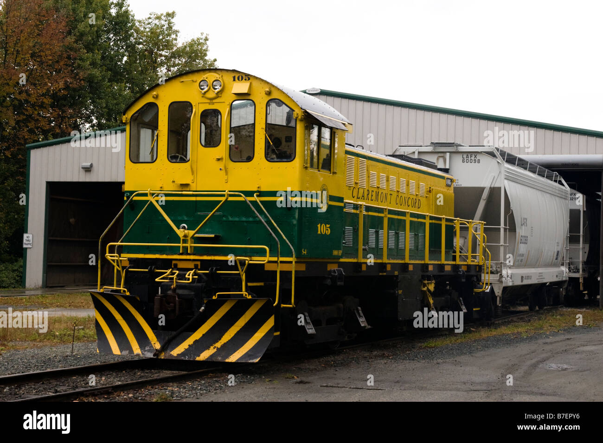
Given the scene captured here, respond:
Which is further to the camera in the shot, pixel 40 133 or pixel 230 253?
pixel 40 133

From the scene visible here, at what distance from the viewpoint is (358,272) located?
38.7 ft

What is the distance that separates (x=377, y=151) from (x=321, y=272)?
59.8 ft

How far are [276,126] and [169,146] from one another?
1752mm

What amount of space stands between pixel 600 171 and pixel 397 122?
7.80 meters

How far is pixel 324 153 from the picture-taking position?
10570 millimetres

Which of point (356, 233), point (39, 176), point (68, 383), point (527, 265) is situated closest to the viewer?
point (68, 383)

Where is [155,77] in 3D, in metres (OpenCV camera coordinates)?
(-9.90, -9.80, 46.94)

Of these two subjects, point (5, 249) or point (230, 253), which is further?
point (5, 249)

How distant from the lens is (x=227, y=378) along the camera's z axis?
9453 millimetres

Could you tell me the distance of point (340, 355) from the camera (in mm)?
11891

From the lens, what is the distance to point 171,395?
8242 millimetres

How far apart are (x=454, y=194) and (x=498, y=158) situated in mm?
1417

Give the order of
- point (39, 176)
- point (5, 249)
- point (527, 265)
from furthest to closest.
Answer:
point (5, 249)
point (39, 176)
point (527, 265)

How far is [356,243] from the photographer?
11.9m

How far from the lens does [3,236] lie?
3578cm

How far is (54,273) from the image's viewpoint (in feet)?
101

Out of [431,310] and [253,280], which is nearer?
[253,280]

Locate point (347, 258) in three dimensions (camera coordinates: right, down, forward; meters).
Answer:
(0.77, 0.62, 11.55)

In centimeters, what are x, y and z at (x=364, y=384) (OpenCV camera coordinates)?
(83, 216, 917)

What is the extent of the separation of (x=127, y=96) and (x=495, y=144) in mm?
25108

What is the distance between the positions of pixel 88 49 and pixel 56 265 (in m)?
17.6

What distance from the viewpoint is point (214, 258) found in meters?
9.84
